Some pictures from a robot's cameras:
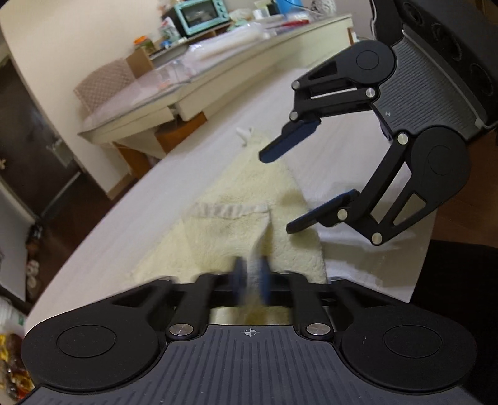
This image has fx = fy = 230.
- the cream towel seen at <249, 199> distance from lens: 22.7 centimetres
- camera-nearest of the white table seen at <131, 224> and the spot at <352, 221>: The spot at <352, 221>
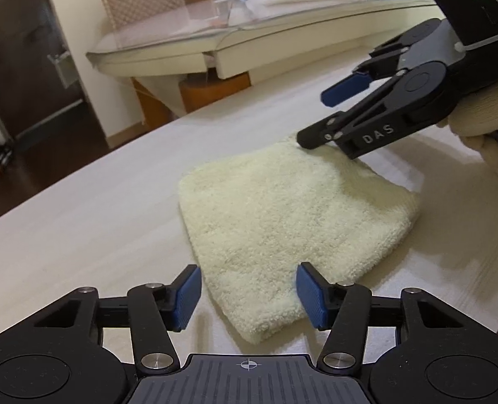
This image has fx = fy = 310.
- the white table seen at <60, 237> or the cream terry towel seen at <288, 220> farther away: The white table
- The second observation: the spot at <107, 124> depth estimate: 169.2 centimetres
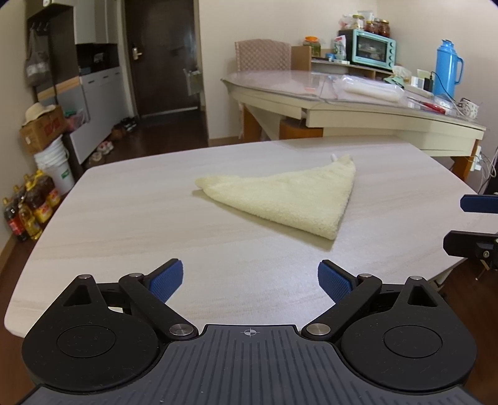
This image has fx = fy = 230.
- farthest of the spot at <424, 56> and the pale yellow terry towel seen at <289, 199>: The spot at <424, 56>
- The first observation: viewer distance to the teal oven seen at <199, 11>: 128.5 centimetres
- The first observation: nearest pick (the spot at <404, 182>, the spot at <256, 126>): The spot at <404, 182>
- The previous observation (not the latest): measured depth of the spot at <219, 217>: 20.6 centimetres
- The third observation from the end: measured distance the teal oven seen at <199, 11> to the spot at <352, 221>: 191.2 centimetres
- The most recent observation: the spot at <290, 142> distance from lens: 46.4 centimetres
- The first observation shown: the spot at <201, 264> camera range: 19.7 centimetres
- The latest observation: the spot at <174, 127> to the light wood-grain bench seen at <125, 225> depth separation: 220.7 centimetres
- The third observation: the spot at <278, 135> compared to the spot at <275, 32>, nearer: The spot at <278, 135>
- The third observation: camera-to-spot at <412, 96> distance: 63.5 centimetres
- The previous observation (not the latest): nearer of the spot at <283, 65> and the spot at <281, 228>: The spot at <281, 228>
